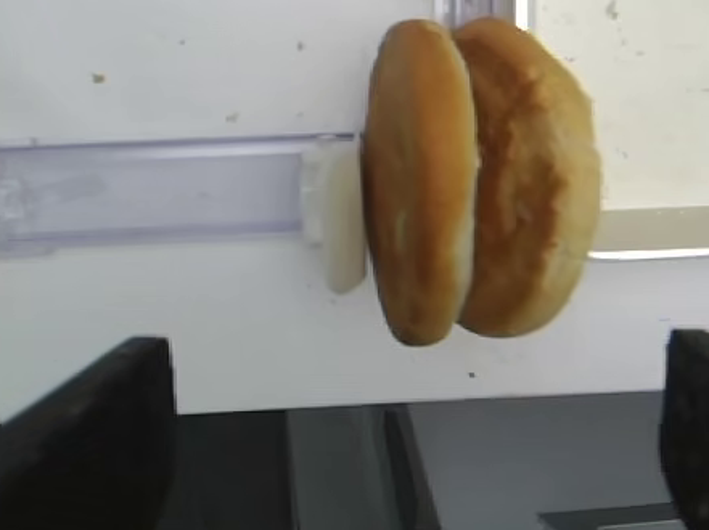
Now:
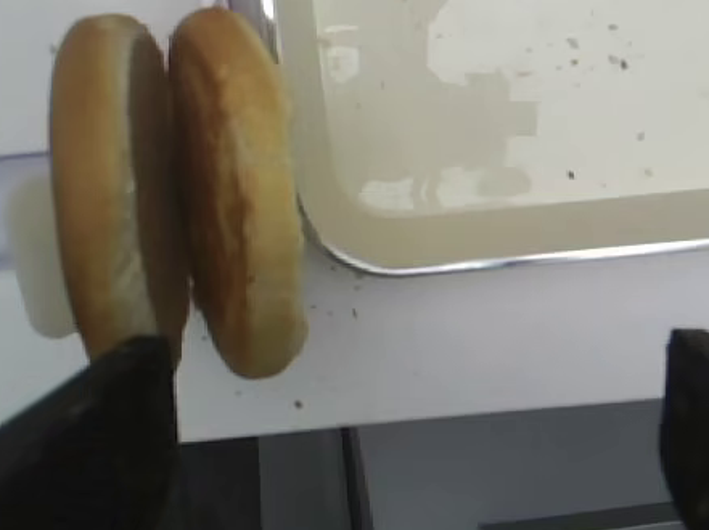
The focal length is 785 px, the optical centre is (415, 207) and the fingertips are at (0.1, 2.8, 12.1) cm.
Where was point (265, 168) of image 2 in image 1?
[579, 153]
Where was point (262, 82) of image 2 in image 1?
[569, 83]
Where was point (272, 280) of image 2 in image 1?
[573, 247]
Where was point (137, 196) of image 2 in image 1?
[474, 171]
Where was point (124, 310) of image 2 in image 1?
[458, 265]
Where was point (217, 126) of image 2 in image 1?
[520, 118]
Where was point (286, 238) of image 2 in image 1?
[593, 213]
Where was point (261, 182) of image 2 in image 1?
[576, 164]
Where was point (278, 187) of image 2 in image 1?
[590, 169]
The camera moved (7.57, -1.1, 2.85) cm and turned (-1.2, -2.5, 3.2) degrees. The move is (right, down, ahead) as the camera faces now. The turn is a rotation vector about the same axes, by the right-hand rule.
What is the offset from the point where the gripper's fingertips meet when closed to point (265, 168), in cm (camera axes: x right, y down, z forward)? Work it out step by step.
Match in image 1: (579, 153)
Lens distortion: small
With the camera's turn undone = (579, 153) rotated by (1.2, 2.5, -3.2) degrees = (612, 126)
Shift in x = 612 - 265 = 347 px
Pixels from centre = 612 - 415 = 197 px
Depth = (focal length * move right - pixels from centre * move ahead) / shift = (785 * 7.57 - 197 * 2.85) / 347 = (5942.45 - 561.45) / 347 = 5381 / 347 = 15.5 cm
Right of the camera = (x - centre x) * depth / focal length = (265 - 415) * 15.5 / 785 = -3.0 cm
Down from the camera = (y - centre y) * depth / focal length = (168 - 207) * 15.5 / 785 = -0.8 cm
Offset = (right, down, depth) - fingertips = (-3.0, -0.8, 15.5) - (0.1, 2.8, 12.1) = (-3.1, -3.6, 3.4) cm
Between the fingers? no
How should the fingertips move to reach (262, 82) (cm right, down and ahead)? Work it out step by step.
Match in image 1: (569, 83)
Lens distortion: small
With the camera's turn undone = (569, 83) rotated by (1.2, 2.5, -3.2) degrees = (598, 55)
Shift in x = 598 - 262 = 336 px
Pixels from centre = 598 - 415 = 183 px
Depth = (focal length * move right - pixels from centre * move ahead) / shift = (785 * 7.57 - 183 * 2.85) / 336 = (5942.45 - 521.55) / 336 = 5420.9 / 336 = 16.1 cm
Right of the camera = (x - centre x) * depth / focal length = (262 - 415) * 16.1 / 785 = -3.1 cm
Down from the camera = (y - centre y) * depth / focal length = (82 - 207) * 16.1 / 785 = -2.6 cm
Offset = (right, down, depth) - fingertips = (-3.1, -2.6, 16.1) - (0.1, 2.8, 12.1) = (-3.2, -5.4, 4.0) cm
Between the fingers? no
